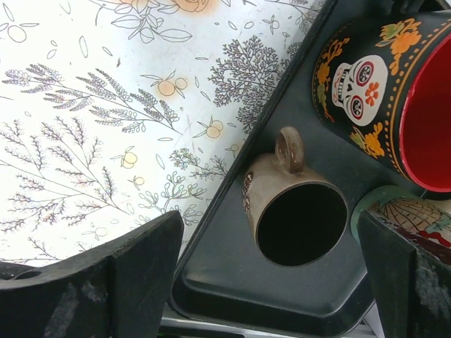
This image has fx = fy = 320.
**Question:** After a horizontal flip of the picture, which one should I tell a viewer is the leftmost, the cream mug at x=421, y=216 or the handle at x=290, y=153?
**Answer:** The cream mug.

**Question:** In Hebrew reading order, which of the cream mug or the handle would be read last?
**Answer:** The handle.

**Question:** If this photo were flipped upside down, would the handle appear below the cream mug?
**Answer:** Yes.

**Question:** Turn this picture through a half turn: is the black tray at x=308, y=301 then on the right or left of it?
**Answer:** Left.

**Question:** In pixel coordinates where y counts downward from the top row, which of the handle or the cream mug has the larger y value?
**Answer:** The cream mug.

